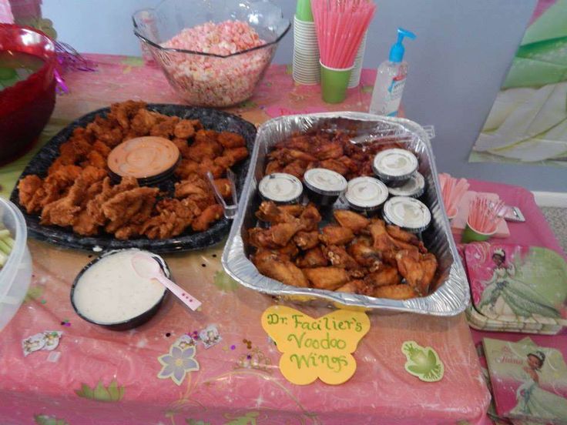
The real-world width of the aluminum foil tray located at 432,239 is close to 30.6 cm.
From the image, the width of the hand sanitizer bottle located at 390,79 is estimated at 5.8 cm.
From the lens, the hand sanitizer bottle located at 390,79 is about 96.9 cm away.
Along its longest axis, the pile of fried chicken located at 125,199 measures 38.6 cm.
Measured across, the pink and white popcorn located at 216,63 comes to 21.8 cm.
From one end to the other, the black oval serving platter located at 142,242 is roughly 36.7 cm.
